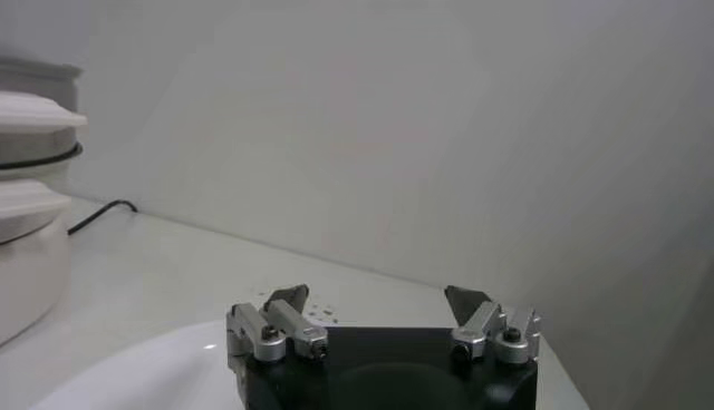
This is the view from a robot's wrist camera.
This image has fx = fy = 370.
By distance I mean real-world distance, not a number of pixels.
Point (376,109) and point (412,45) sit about 10.0 cm from each other.
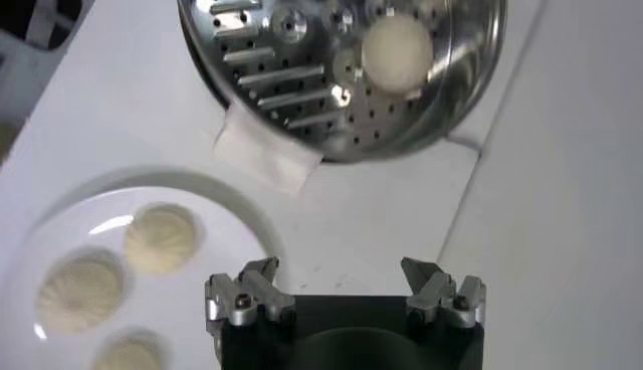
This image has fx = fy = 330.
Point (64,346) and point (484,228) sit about 60.5 cm from each other.
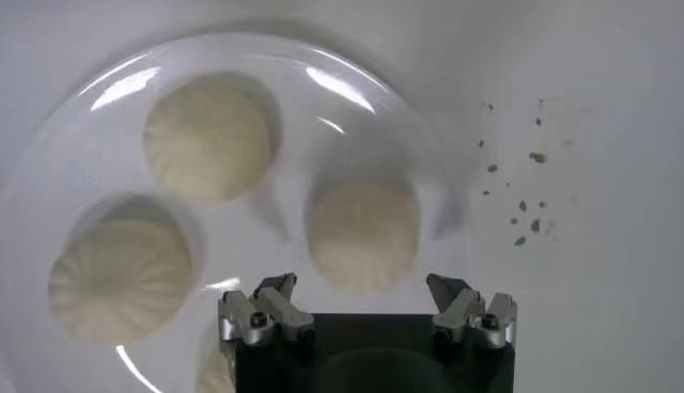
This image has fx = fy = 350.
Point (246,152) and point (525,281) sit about 24.1 cm from each other.
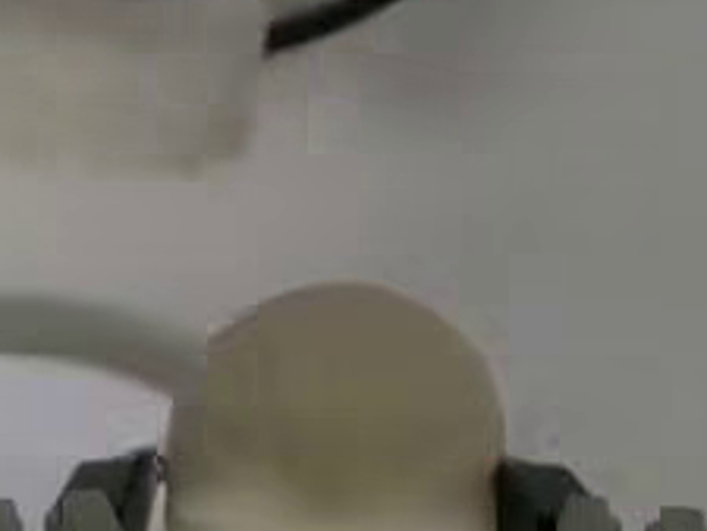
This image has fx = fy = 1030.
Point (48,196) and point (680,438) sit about 33.0 cm from each other.
